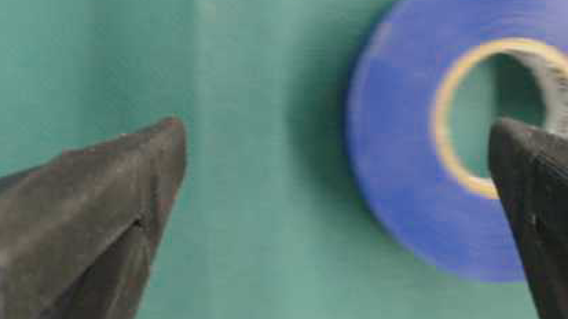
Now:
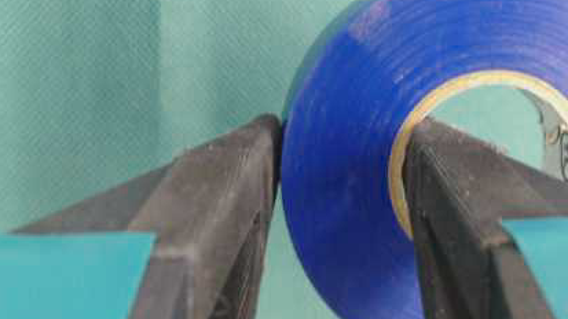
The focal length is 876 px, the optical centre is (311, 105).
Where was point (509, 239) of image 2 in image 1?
on the gripper
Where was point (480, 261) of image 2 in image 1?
on the gripper
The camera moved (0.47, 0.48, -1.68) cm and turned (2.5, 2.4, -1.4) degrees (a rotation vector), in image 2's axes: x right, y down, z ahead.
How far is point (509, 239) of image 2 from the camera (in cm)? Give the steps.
Same point in image 1: it moves with the camera, so can't triangulate
Depth: about 8.7 cm
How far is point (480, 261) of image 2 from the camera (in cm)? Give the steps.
Same point in image 1: it moves with the camera, so can't triangulate
Depth: about 8.9 cm
